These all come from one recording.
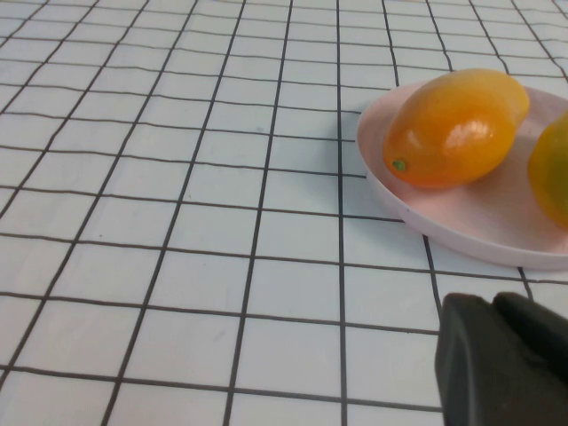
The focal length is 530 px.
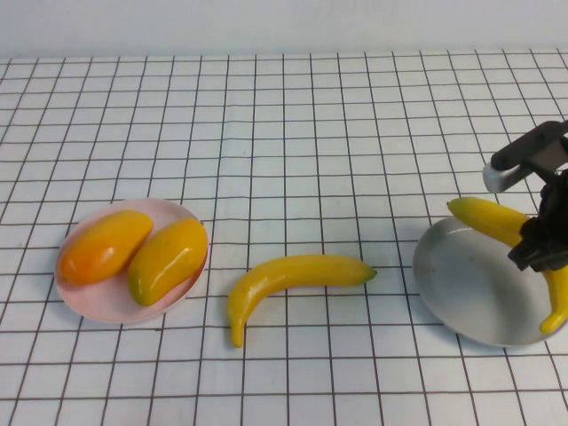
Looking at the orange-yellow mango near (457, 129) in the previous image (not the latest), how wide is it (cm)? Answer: 6.6 centimetres.
